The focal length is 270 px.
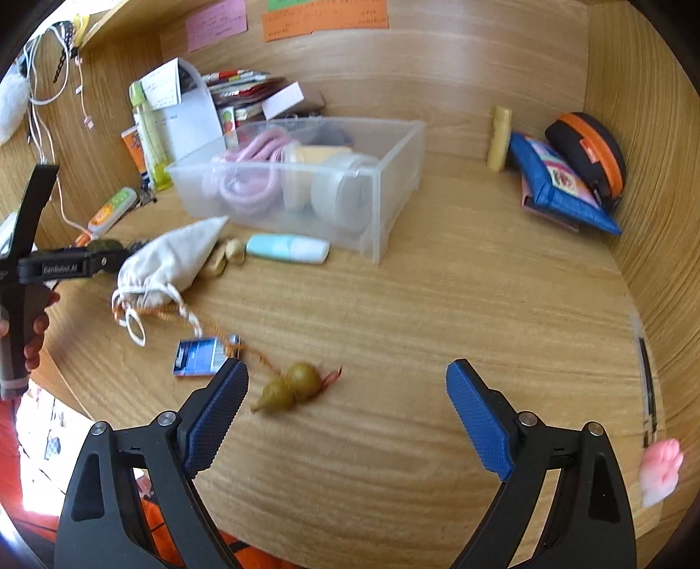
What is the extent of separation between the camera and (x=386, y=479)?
4.22 inches

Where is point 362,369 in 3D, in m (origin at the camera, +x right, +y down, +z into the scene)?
(0.010, 0.046, 0.152)

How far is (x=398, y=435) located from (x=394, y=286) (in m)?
0.10

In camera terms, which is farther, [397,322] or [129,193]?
[129,193]

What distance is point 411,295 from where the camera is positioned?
18.7 centimetres

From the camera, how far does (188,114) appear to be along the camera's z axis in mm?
308

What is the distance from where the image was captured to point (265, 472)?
111mm

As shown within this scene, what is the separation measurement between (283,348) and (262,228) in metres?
0.14

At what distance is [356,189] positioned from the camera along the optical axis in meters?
0.17

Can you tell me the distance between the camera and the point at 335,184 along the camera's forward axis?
0.568ft

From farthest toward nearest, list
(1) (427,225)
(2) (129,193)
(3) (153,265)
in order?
(2) (129,193) > (1) (427,225) > (3) (153,265)

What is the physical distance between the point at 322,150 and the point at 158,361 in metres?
0.23

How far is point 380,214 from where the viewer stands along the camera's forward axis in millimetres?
179

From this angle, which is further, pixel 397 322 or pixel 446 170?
pixel 446 170

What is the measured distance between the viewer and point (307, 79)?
13.55 inches

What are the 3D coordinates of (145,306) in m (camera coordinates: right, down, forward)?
(-0.147, 0.012, 0.159)

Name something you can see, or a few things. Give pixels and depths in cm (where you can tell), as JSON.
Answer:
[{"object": "clear plastic bin", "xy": [393, 174]}, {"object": "green gourd charm", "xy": [290, 387], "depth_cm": 13.2}, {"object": "blue packet", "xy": [199, 357], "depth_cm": 15.2}, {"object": "white drawstring pouch", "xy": [174, 262], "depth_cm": 17.4}, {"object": "mint tube", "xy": [287, 248], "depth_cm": 21.2}]

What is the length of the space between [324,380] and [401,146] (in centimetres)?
17.7
